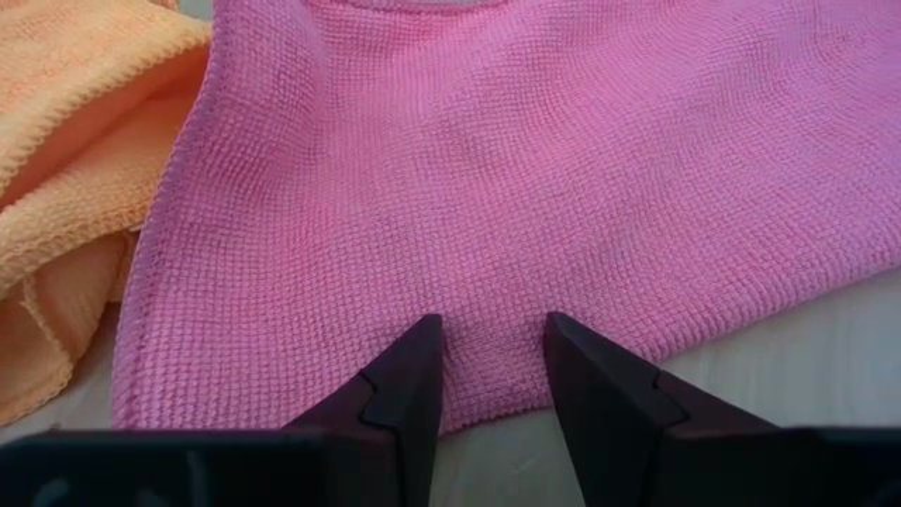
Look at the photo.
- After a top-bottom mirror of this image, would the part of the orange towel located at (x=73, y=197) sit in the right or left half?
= left
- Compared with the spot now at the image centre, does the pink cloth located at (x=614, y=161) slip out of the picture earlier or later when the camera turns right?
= later
